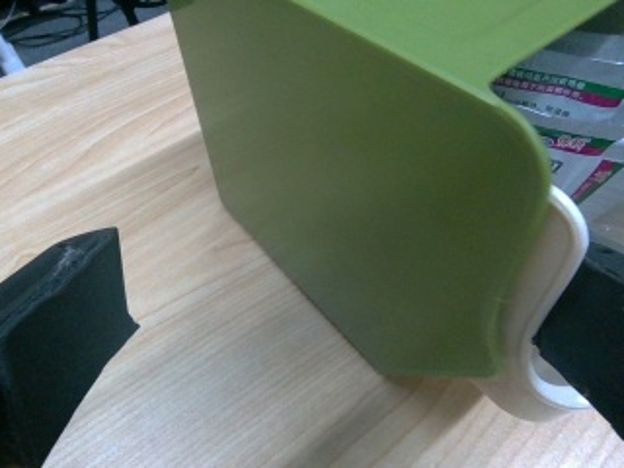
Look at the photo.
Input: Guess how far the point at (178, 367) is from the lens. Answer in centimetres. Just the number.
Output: 17.3
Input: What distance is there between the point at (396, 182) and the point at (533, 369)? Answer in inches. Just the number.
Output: 2.0
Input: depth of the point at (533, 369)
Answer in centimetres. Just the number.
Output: 9.5
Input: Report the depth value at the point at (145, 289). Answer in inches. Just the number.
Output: 7.7
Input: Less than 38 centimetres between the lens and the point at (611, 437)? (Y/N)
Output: Y
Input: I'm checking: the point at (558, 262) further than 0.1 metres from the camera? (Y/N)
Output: N
